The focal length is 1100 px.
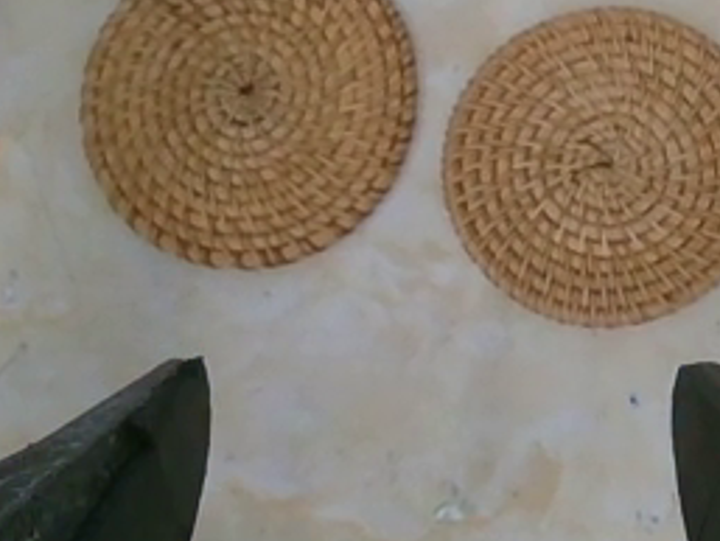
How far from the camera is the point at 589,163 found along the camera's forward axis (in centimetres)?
32.5

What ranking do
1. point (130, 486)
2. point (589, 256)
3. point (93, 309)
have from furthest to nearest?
point (93, 309), point (589, 256), point (130, 486)

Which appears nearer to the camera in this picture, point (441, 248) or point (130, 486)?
point (130, 486)

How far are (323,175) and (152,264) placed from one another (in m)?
0.060

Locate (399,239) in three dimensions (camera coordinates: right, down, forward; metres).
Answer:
(0.013, -0.010, 0.337)

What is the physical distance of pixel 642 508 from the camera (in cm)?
31.4

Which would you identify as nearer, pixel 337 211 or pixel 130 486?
pixel 130 486

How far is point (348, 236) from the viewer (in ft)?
1.112

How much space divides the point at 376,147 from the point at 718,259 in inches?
4.26

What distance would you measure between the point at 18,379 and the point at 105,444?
0.251 m

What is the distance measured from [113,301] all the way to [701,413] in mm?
250

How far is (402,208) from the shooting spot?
33.8cm

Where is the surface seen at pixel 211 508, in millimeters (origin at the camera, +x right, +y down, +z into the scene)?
(-44, 71, 336)

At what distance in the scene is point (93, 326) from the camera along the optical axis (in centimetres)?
35.0

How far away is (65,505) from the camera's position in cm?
10.0

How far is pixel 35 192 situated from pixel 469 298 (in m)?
0.143

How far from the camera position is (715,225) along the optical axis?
316 millimetres

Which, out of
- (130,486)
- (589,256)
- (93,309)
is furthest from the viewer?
(93,309)

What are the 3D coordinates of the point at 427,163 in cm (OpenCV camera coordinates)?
(2.1, -3.3, 33.8)

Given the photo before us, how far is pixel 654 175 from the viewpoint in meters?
0.321

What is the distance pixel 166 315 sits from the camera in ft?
1.136

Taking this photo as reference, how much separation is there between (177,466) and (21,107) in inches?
9.97

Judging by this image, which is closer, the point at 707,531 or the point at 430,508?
the point at 707,531
